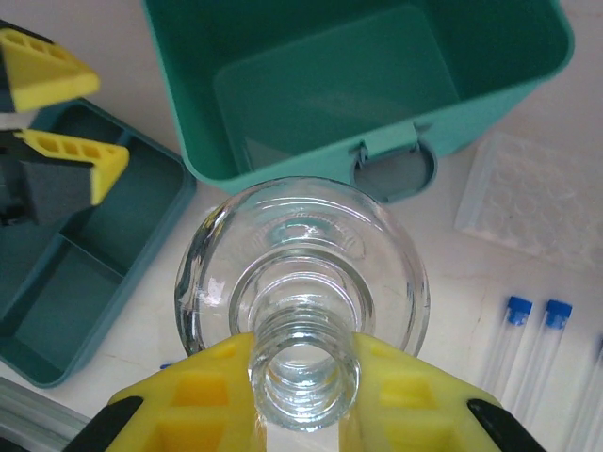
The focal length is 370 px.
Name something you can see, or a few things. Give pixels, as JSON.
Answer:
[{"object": "small beaker", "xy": [301, 282]}, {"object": "teal case", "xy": [273, 165]}]

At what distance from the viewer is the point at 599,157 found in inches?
11.92

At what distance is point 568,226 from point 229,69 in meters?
0.320

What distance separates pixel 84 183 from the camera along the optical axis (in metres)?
0.222

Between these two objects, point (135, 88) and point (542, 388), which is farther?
point (135, 88)

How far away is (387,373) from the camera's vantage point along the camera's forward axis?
0.072 meters

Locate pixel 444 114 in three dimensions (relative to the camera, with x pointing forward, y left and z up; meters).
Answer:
(0.196, -0.077, 0.059)

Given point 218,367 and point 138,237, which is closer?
point 218,367

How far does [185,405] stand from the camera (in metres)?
0.067

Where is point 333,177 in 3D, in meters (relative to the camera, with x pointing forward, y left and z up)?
(0.239, -0.021, 0.031)

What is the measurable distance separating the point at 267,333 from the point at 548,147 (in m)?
0.328

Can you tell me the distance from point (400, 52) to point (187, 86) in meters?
0.193

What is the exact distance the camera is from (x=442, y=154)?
12.07 inches

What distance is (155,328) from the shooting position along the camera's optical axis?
1.040 ft

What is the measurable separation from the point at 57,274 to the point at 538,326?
406 mm

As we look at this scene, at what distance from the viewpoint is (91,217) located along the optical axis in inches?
13.07

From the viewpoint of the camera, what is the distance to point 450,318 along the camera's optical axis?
0.974 feet

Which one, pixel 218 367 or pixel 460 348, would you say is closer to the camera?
pixel 218 367
